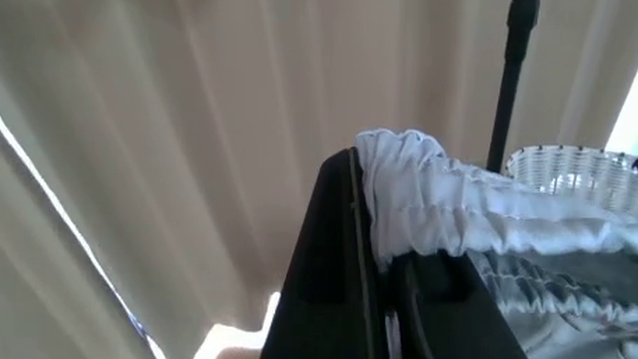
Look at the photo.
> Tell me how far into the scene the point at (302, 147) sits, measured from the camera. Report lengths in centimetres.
82.1 cm
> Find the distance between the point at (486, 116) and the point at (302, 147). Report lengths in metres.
0.459 m
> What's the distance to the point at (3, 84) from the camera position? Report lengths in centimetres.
56.6 cm
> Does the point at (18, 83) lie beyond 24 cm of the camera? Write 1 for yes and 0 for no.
1
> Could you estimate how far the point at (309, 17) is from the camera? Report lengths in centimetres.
72.1 cm
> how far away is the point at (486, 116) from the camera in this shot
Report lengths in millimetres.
1019 mm
